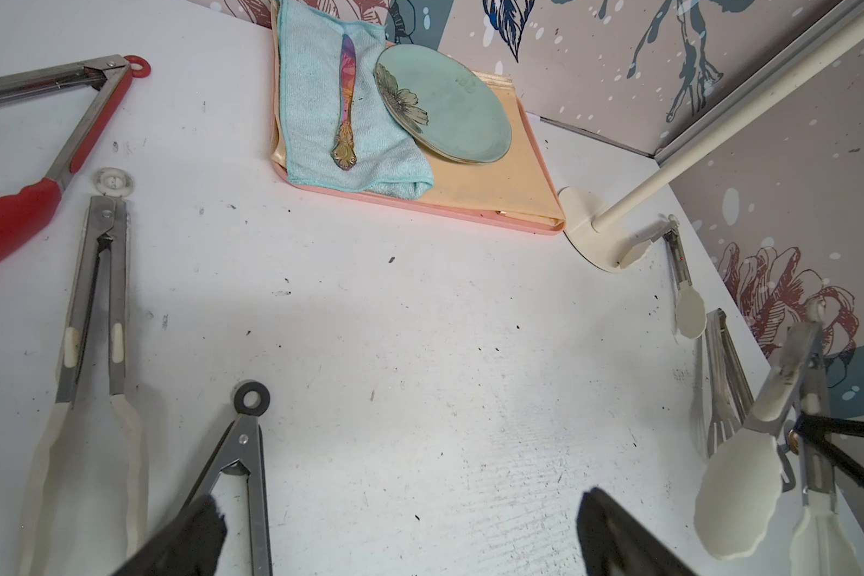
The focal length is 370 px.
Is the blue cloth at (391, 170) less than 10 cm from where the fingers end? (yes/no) No
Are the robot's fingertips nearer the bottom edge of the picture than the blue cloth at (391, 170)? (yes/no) Yes
